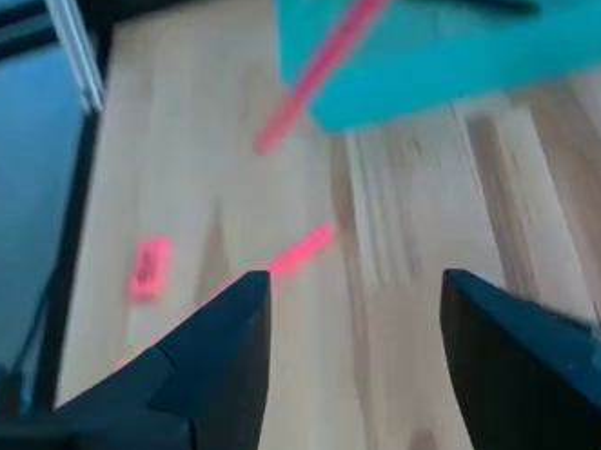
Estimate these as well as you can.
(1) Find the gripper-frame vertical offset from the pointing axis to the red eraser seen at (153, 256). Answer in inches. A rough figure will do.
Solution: down: 6
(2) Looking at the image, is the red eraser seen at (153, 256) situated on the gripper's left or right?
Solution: left
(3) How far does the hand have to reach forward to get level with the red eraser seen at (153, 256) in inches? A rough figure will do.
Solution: 12
